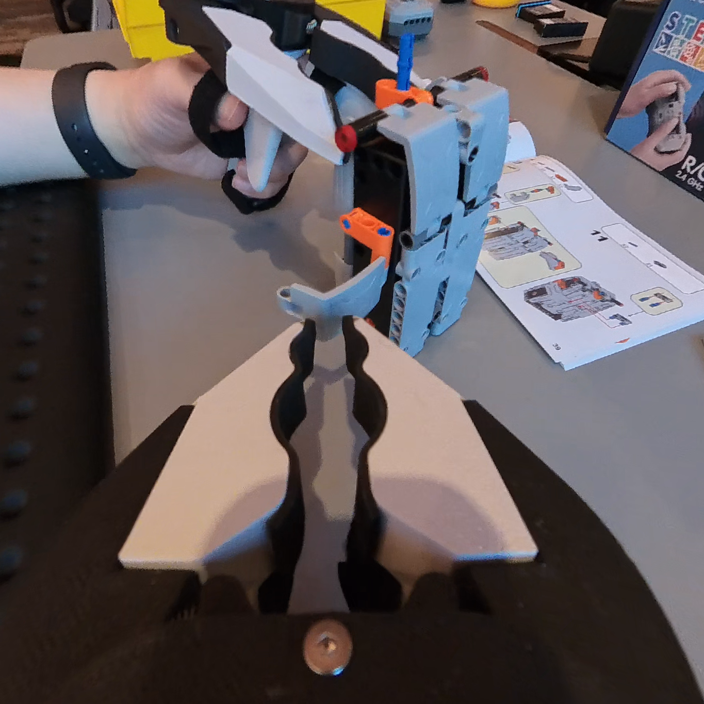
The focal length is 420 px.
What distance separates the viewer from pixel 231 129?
190 mm

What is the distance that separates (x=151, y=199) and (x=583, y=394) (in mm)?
313

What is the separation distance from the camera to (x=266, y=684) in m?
0.046

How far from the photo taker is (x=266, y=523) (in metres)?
0.068

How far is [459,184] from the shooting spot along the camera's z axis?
15.7cm

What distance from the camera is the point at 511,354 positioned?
0.223 m

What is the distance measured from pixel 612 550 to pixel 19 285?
27.5cm

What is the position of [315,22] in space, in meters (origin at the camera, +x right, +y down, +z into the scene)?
(-0.019, -0.170, 0.216)

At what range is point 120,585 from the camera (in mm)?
59

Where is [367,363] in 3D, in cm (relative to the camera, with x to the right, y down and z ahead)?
(0.4, 0.3, 10.9)

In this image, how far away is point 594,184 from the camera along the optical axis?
0.331 metres

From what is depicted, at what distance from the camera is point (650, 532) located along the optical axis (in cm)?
16.8

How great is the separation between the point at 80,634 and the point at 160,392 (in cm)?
16.2

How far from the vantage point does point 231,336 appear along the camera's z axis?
0.227 metres

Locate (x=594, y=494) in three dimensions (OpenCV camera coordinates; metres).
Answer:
(0.101, 0.059, 0.177)

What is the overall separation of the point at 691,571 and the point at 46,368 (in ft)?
0.916
